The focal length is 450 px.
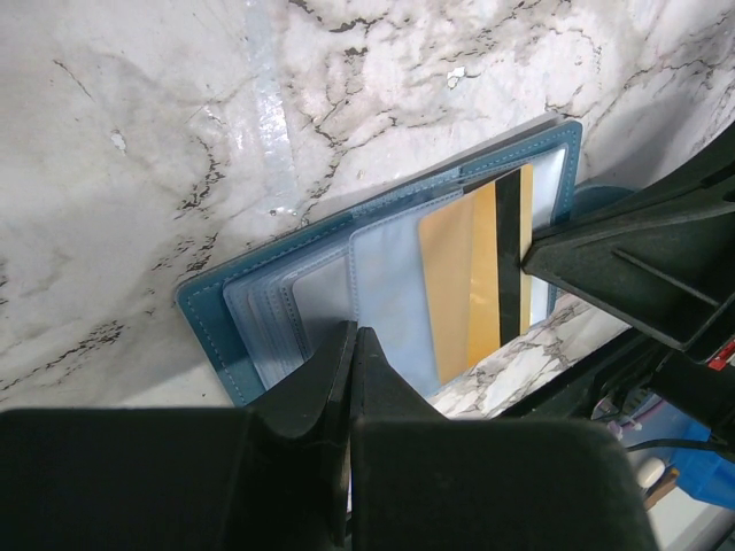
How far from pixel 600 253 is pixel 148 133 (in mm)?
169

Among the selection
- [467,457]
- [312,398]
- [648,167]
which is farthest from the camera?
[648,167]

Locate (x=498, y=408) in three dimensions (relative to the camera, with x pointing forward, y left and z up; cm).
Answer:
(28.8, -8.3, -8.2)

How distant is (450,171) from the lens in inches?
6.18

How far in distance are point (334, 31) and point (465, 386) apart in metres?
0.191

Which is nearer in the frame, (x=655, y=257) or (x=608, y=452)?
(x=608, y=452)

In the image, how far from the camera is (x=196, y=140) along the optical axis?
0.360ft

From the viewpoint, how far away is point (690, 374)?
375 millimetres

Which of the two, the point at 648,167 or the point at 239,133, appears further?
the point at 648,167

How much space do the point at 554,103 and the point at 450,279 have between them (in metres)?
0.079

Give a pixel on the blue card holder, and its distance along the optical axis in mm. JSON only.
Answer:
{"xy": [379, 269], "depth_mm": 150}

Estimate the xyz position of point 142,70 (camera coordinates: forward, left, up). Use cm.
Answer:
(9.6, 4.9, 4.6)

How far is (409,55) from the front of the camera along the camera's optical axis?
0.129 m

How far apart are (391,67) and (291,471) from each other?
11.6 cm

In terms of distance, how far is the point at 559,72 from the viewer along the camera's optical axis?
0.166 m

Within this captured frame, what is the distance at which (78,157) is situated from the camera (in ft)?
0.322

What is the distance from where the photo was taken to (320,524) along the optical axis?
0.068 metres

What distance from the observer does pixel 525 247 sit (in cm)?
18.9
